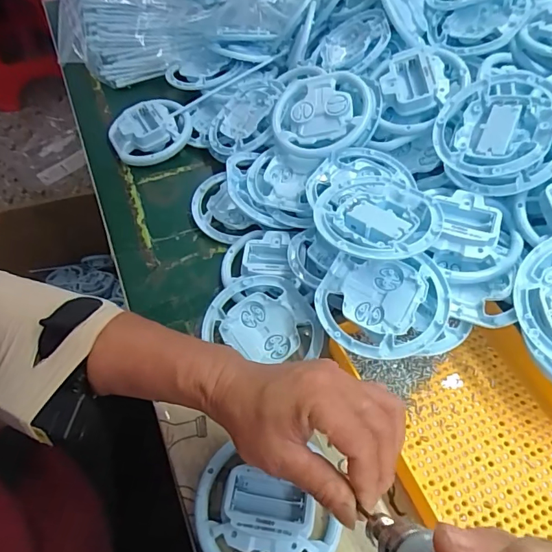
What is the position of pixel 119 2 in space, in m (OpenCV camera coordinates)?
(-0.213, -0.372, 0.616)

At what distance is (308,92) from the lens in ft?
1.612

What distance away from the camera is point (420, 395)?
0.374 meters

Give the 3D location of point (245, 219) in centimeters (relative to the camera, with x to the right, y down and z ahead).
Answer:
(-3.3, -6.2, 49.2)

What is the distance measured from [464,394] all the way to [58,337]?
1.035ft

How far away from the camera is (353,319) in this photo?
36.4cm

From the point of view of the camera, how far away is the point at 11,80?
5.996ft

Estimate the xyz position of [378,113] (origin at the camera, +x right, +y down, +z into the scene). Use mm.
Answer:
(105, -166, 465)

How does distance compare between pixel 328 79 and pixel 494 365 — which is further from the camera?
pixel 328 79

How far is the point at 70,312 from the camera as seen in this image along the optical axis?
0.315m

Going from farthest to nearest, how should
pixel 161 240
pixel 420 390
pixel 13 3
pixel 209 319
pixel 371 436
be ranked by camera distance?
pixel 13 3 > pixel 161 240 > pixel 209 319 > pixel 420 390 > pixel 371 436

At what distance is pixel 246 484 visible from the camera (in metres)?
0.322

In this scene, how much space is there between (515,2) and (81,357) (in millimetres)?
559

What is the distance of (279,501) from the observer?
32.0cm

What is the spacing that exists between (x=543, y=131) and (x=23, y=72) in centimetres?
200.1

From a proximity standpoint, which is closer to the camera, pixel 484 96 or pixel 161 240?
pixel 484 96

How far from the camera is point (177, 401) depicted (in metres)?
0.305

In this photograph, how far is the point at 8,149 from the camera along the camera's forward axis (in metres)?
1.725

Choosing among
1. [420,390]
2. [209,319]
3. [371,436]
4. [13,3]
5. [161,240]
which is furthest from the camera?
[13,3]

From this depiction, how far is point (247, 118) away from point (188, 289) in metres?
0.223

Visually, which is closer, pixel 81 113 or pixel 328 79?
pixel 328 79

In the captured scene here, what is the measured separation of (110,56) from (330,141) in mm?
386

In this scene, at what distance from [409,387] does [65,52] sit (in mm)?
574
